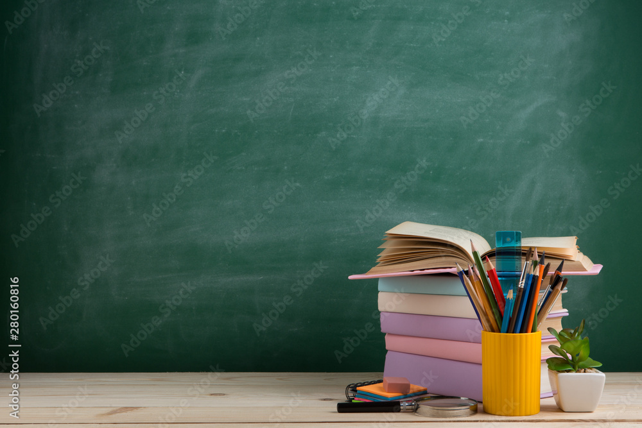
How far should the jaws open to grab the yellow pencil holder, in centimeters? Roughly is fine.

7

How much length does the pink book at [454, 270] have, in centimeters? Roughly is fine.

33

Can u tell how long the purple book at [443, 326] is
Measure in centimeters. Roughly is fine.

23

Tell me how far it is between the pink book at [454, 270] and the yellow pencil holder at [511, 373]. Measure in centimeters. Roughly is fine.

14

